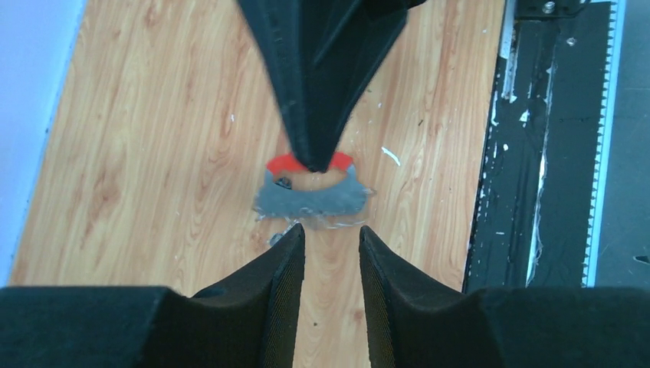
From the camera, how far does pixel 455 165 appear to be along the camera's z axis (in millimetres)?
414

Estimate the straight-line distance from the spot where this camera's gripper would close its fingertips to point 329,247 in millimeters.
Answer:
293

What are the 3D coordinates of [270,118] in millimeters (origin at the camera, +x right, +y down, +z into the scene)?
(-88, -100, 482)

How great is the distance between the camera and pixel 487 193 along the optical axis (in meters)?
0.401

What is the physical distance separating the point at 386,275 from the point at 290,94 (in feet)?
0.216

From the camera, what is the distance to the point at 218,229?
477 mm

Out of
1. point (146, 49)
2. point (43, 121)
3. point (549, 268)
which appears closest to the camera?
point (549, 268)

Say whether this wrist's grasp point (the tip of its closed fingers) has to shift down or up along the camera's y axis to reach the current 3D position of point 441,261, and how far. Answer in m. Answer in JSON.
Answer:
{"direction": "down", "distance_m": 0.071}

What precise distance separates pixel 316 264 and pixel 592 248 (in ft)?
1.053

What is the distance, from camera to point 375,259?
0.323 feet

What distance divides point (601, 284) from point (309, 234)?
340 millimetres

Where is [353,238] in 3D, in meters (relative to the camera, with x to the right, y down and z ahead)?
(0.030, 0.067, 0.431)

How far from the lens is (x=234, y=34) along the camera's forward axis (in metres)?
0.517

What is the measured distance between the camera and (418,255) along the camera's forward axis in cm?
40.9

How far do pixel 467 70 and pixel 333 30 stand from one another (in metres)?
0.368

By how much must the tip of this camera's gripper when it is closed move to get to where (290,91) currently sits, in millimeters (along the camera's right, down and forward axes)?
(-13, -51, -38)

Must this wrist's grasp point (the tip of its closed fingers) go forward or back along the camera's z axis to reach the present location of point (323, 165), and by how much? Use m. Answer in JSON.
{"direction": "back", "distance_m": 0.030}

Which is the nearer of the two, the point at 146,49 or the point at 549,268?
the point at 549,268

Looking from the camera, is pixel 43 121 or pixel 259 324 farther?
pixel 43 121

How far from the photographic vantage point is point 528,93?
1.327 ft

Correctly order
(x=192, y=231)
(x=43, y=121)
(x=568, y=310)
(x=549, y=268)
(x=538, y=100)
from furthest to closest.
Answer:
(x=43, y=121), (x=192, y=231), (x=538, y=100), (x=549, y=268), (x=568, y=310)

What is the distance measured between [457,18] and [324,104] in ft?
1.364

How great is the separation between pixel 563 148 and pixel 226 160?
1.444ft

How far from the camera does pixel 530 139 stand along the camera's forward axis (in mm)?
397

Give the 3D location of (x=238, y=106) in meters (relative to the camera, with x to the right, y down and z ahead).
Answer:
(-0.138, -0.121, 0.497)

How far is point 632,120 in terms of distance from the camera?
1.228 ft

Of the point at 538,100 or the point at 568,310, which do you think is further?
the point at 538,100
